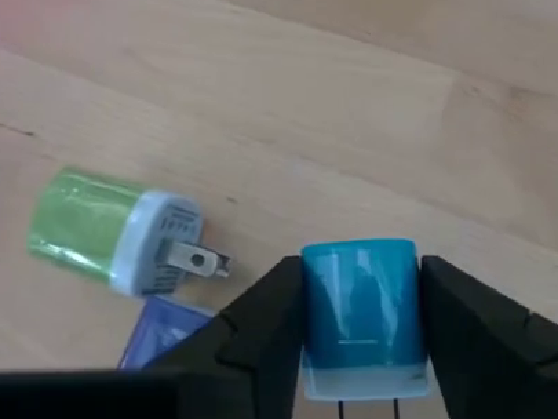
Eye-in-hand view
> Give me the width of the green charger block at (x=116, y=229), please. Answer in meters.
0.027 m.
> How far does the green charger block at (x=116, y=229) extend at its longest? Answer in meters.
0.052 m.
